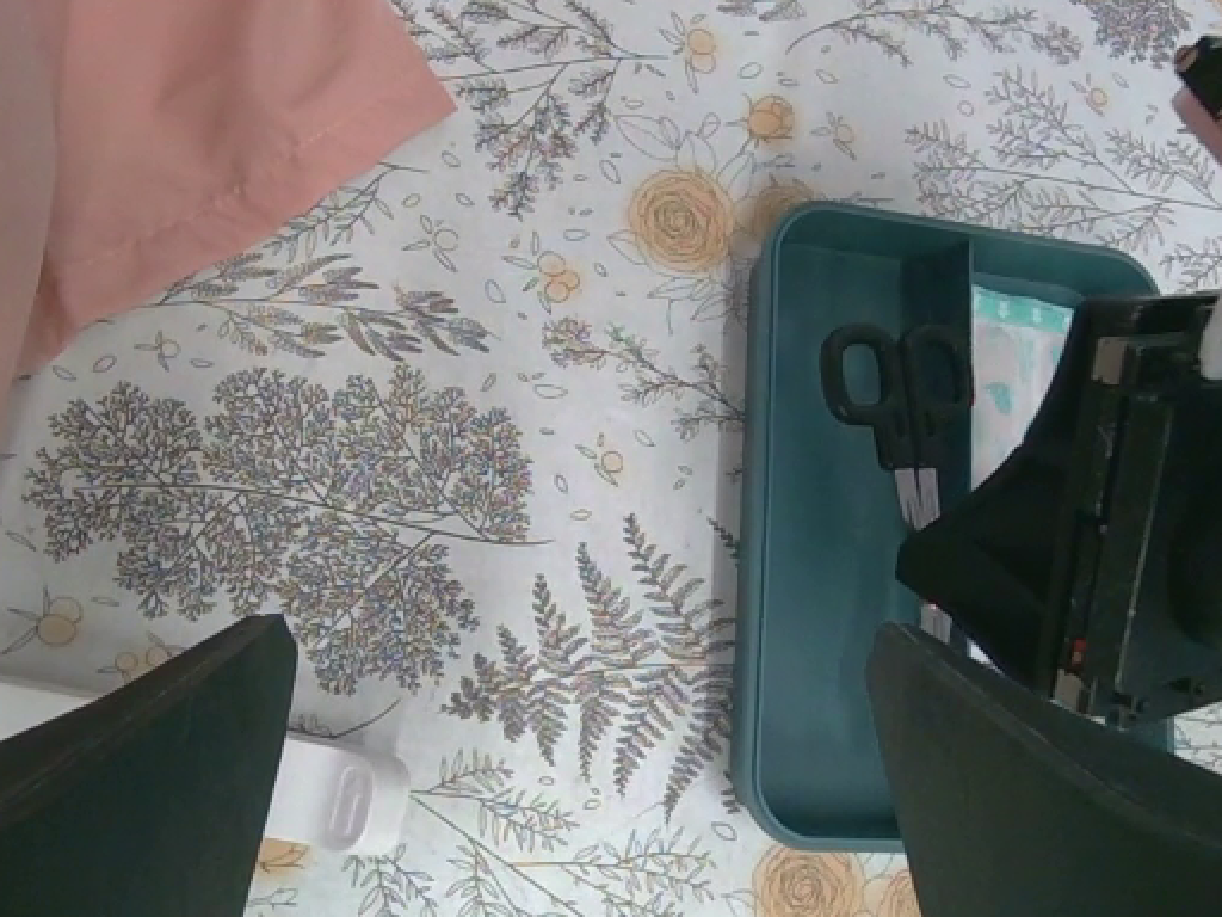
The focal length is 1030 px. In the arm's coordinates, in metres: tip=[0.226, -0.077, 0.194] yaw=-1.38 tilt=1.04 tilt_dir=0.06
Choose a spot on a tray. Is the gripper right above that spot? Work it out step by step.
Tray: at (858, 263)
Spot straight below the gripper: (471, 663)
Error right in the picture ≈ 0.139 m
Error up in the picture ≈ 0.147 m
Picture right, in the arm's axes = (cos(yaw), sin(yaw)) = (cos(-1.38), sin(-1.38)) = (0.190, -0.982)
Picture up, in the arm's axes = (-sin(yaw), cos(yaw)) = (0.982, 0.190)
Move = error right × picture right + error up × picture up = 0.139 × (0.190, -0.982) + 0.147 × (0.982, 0.190) = (0.171, -0.109) m
Goal = tip + move = (0.226, -0.077) + (0.171, -0.109) = (0.397, -0.186) m
Distance to move = √(0.171² + (-0.109)²) = 0.203 m
Lined up (within 0.02 m)? 0.203 ≥ 0.02, so no
